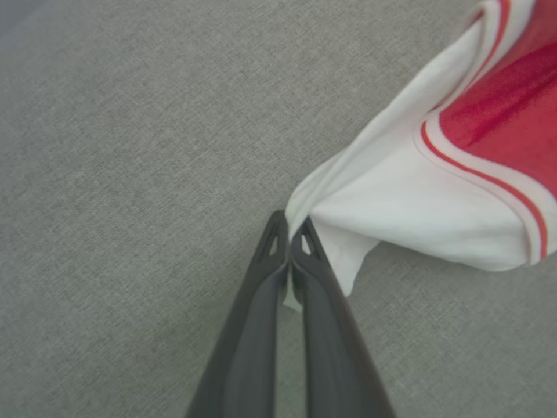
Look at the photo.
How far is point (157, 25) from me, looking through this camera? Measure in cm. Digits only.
16.6

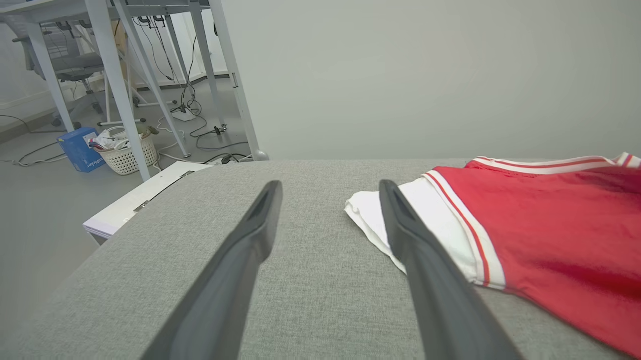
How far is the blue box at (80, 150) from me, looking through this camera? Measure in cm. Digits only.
114.9

